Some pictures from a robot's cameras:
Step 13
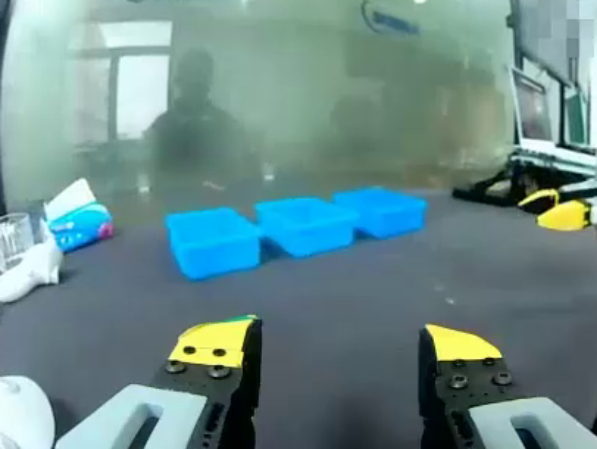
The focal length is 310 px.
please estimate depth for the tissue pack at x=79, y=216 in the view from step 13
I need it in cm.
46.6cm

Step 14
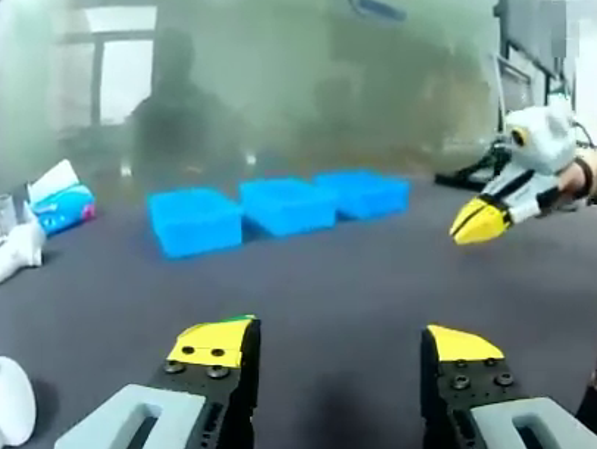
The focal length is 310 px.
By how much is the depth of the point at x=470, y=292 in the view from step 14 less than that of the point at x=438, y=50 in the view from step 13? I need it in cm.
55.9cm

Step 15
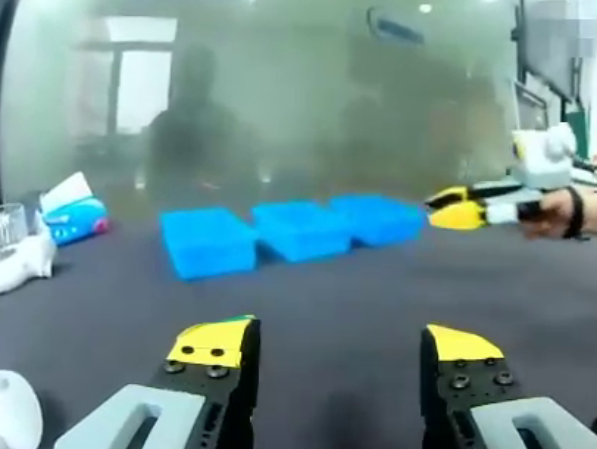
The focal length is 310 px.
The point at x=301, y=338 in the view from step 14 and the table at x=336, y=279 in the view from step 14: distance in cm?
10.8cm

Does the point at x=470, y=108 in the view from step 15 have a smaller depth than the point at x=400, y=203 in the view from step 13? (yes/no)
No

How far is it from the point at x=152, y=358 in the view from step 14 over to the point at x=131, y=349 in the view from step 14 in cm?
2.4cm

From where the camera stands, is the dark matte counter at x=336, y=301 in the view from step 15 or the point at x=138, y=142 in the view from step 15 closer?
The dark matte counter at x=336, y=301 in the view from step 15

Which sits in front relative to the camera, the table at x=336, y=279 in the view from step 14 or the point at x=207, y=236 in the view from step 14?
The table at x=336, y=279 in the view from step 14

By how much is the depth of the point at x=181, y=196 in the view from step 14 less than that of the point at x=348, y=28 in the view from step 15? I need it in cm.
18.4cm

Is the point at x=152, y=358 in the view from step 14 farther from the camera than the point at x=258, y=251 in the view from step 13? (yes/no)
No

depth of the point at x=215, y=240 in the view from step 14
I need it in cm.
41.1cm

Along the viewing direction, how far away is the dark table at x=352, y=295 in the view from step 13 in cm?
35.3cm

